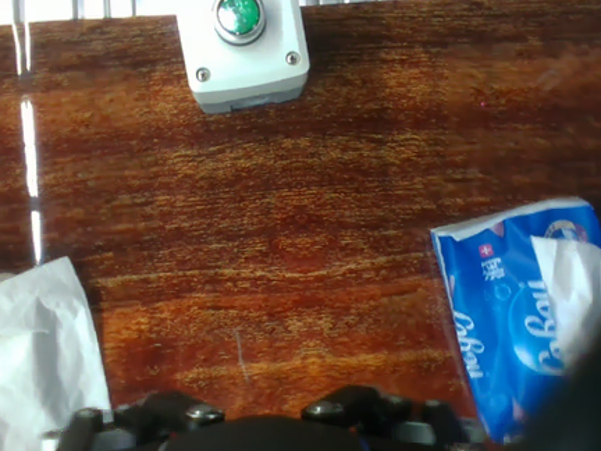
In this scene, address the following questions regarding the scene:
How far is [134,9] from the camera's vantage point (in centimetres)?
42.3

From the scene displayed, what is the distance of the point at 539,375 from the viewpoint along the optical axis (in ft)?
1.28

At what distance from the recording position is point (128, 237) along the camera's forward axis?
16.60 inches

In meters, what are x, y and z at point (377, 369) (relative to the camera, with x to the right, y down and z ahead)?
(0.053, 0.098, 0.434)

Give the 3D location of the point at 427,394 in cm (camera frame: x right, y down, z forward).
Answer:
(8.7, 11.5, 43.6)

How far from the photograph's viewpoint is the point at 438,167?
436 mm

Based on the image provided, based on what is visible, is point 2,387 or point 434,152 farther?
point 434,152

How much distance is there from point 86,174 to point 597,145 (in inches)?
13.79

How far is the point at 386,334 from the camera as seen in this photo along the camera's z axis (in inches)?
17.09

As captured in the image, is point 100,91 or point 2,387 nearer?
point 2,387

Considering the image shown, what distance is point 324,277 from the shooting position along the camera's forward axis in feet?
1.42

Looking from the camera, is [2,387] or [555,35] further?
[555,35]

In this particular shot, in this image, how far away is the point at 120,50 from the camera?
42.1 centimetres

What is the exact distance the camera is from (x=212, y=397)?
0.43 m

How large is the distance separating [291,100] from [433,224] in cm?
12.9

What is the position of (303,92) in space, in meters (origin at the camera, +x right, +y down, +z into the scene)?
(0.002, -0.091, 0.430)

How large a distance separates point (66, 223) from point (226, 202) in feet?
0.36

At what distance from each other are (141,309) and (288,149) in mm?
148

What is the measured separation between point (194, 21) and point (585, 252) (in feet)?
0.89

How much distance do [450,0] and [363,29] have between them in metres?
0.06

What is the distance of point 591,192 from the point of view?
1.455 feet
